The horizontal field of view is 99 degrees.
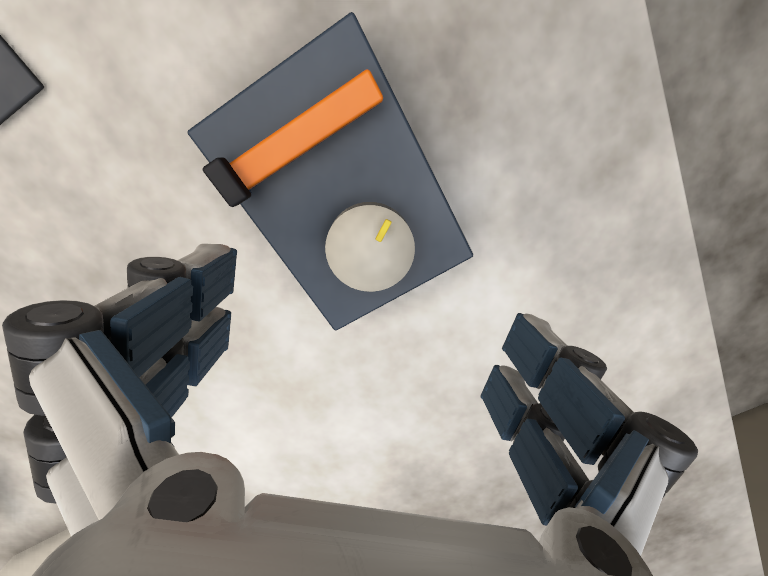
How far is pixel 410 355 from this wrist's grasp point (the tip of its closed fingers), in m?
0.160

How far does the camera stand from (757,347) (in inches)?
47.93

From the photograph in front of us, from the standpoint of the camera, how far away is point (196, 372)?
12.0 centimetres

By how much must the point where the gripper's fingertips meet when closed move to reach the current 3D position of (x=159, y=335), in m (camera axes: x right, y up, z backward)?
(-0.054, 0.006, 0.060)

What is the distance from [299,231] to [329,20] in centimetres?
13.0

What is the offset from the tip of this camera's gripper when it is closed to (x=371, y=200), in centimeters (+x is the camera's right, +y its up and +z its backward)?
(-0.2, 7.2, -5.4)

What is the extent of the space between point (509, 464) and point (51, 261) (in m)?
0.456

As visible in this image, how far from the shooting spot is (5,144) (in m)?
0.223

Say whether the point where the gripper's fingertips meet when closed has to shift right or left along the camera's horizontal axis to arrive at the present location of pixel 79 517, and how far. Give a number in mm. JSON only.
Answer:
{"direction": "left", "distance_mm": 56}

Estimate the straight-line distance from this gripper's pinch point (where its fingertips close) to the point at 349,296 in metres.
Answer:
0.081

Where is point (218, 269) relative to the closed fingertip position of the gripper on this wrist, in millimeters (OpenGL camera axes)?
(-53, 25, 31)

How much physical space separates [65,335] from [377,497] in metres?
0.384

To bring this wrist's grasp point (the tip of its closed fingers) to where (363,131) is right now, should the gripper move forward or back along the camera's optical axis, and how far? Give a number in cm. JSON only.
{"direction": "forward", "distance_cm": 3.9}

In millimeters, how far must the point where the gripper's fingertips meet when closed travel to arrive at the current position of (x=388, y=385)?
180

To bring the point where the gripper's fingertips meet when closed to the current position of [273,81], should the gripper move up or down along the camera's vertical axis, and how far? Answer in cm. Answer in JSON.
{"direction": "up", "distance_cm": 12.8}

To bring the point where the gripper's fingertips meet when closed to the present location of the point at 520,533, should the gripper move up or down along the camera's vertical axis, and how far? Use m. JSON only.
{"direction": "down", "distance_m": 0.022}

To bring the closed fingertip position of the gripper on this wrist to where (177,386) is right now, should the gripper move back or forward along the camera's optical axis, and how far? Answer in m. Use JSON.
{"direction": "back", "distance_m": 0.041}

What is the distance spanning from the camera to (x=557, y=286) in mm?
277

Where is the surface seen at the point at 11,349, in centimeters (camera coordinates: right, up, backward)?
(-7.2, -1.2, -6.4)

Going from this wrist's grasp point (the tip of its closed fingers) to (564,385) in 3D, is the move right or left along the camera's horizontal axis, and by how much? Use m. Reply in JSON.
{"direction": "right", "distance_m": 0.065}
